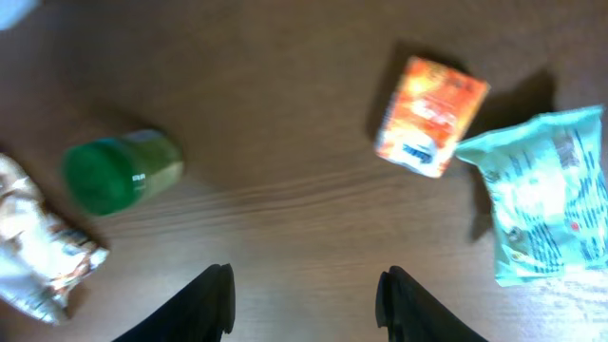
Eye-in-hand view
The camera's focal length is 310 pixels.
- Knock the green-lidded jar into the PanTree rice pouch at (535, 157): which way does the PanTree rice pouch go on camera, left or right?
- right
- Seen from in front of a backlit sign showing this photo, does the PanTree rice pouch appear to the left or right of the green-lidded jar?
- right
